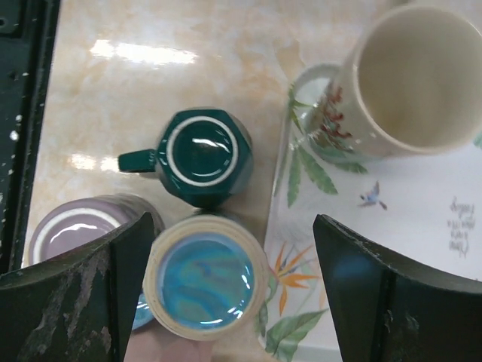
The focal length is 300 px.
- From the camera's point of view, does the leaf-patterned tray located at (416, 205) need to move closer or farther to get to the dark green mug located at (201, 160)?
- Closer.
- Along the gripper's pointing axis, does a displacement of 2.3 inches bring the fingertips beyond the plane level with the cream mug located at (402, 97)? Return a boolean.
- False
- Measured from the cream mug located at (402, 97), is the leaf-patterned tray located at (416, 205) up or down in the camera frame?
- Down.
- To drag the dark green mug located at (201, 160) across to the cream mug located at (402, 97), does it go up or down in the image?
- Up.
- Toward which side of the frame must the leaf-patterned tray located at (416, 205) be moved to get to the dark green mug located at (201, 160)? Say left or right.
- Left.
- To put the dark green mug located at (201, 160) where the cream mug located at (402, 97) is, should it go right or left in the photo?
- Right.
